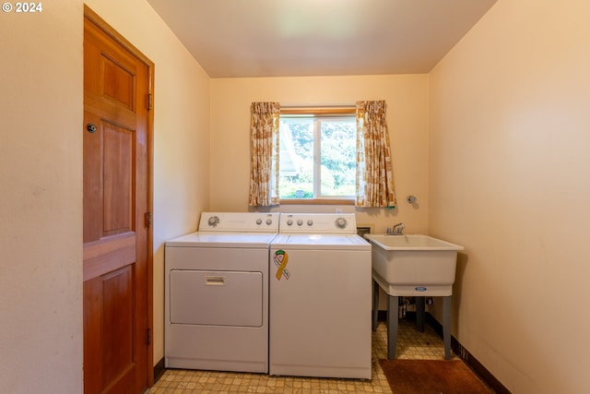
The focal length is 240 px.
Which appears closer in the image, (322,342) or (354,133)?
(322,342)

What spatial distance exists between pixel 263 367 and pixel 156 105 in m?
1.87

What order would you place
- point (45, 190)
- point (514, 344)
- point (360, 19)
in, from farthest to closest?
point (360, 19) → point (514, 344) → point (45, 190)

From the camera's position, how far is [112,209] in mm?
1223

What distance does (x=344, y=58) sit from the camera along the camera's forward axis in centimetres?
205

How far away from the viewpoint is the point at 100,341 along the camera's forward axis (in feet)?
3.82

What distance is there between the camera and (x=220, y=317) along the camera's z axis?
1595mm

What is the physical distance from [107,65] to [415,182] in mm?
2470

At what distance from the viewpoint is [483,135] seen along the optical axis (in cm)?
158

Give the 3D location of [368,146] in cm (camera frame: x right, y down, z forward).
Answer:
(71, -49, 228)

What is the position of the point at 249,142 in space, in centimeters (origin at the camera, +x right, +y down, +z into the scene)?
(-47, -56, 243)

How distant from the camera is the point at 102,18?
1118 mm

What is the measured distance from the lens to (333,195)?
2465 mm

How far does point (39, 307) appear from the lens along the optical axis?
638 millimetres

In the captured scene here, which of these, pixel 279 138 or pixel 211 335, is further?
pixel 279 138

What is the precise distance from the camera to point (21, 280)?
0.60 metres

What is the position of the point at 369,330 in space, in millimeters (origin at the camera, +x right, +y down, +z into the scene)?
(478, 861, 1528)

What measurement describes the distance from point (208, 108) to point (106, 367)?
7.01 ft

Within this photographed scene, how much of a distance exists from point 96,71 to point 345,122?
198cm

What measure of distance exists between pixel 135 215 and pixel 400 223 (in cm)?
213

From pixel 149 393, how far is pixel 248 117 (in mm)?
2278

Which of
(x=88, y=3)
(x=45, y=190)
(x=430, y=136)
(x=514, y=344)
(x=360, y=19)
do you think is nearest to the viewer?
(x=45, y=190)

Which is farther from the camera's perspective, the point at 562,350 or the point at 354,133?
the point at 354,133
